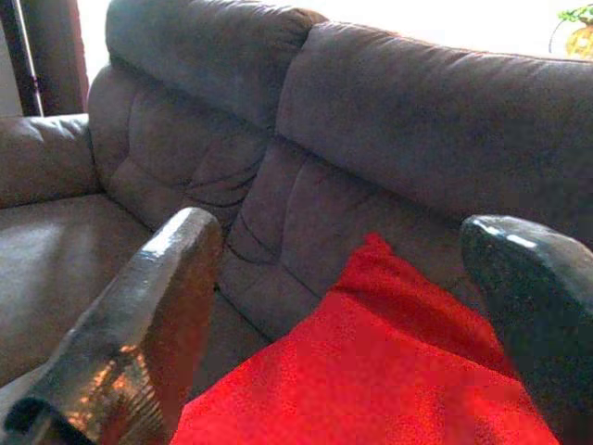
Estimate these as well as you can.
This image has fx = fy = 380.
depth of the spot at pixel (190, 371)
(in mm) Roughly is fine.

about 72mm

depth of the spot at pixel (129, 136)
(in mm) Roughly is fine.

about 883mm

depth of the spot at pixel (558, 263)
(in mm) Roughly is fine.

about 67mm

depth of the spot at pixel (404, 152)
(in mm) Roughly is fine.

about 466mm

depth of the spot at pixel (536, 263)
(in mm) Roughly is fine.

about 69mm

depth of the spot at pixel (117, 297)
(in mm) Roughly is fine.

about 60mm

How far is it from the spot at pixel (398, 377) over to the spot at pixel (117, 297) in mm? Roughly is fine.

about 397mm

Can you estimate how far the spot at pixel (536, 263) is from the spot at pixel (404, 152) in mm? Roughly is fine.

about 416mm

